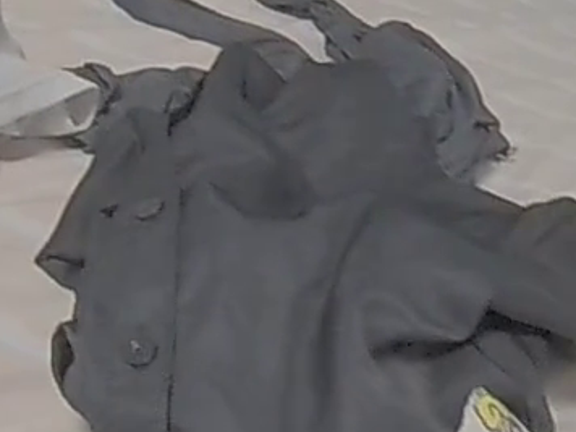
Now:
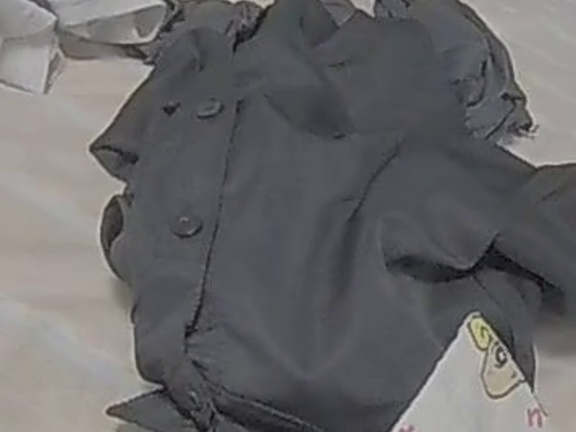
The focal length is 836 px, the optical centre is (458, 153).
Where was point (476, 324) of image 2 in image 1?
[482, 402]
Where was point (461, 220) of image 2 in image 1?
[449, 286]
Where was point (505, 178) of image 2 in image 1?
[489, 227]
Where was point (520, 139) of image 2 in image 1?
[497, 169]
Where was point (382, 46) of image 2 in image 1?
[335, 96]
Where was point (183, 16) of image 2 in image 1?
[119, 95]
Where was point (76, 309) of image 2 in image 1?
out of view
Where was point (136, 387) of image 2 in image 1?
out of view
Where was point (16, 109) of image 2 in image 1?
out of view
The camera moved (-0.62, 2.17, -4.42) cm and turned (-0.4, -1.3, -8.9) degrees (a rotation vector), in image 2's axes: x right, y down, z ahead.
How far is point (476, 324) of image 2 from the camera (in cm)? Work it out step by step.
Same point in image 1: (482, 402)
Lens distortion: too large to triangulate
Depth ≈ 37.1 cm
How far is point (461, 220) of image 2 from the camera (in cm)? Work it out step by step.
Same point in image 1: (449, 286)
Lens distortion: small
Without the rotation = (449, 286) rotated by (0.4, 1.3, 8.9) degrees = (448, 278)
Disparity in y = 278 − 220 = 58 px
Pixels from centre = 278 − 153 = 125 px
Depth = (focal length × move down − pixels from centre × move ahead) ÷ disparity = (836 × 2.17 − 125 × (-4.42)) ÷ 58 = (1814.12 − (-552.5)) ÷ 58 = 2366.62 ÷ 58 = 40.8 cm
